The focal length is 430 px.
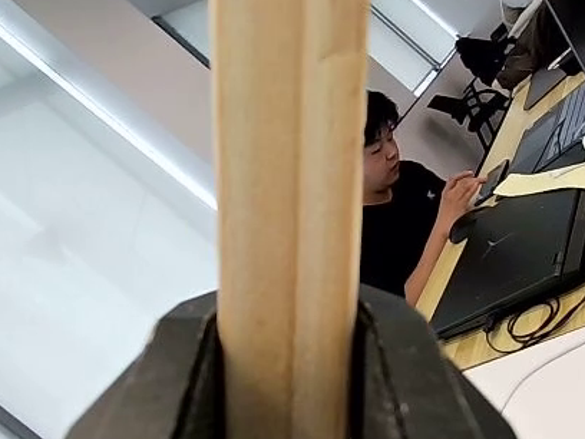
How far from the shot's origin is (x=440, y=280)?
2.742 feet

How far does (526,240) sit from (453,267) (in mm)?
231

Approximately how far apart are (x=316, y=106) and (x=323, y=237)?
0.066ft

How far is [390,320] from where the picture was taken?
76mm

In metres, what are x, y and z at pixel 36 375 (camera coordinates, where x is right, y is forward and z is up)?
(-0.789, 1.299, -0.480)

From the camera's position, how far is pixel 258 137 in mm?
69

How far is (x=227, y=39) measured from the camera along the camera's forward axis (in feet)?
0.224

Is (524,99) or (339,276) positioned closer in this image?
(339,276)

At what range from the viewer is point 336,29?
0.222 feet

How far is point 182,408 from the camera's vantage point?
58 millimetres

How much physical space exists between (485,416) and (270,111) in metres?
0.054

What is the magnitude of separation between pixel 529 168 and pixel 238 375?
924mm

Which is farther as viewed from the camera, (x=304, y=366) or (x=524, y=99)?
(x=524, y=99)

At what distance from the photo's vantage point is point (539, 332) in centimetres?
47.3

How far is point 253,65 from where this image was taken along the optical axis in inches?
2.67

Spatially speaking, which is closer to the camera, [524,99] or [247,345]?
[247,345]

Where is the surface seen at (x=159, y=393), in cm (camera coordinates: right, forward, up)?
(-1.9, 5.9, -2.5)

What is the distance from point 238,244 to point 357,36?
0.036 metres

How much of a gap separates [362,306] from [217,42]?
0.165 ft

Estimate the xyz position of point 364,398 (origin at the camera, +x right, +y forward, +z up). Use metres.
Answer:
(0.012, 0.069, -0.030)

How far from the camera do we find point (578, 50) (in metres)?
0.721
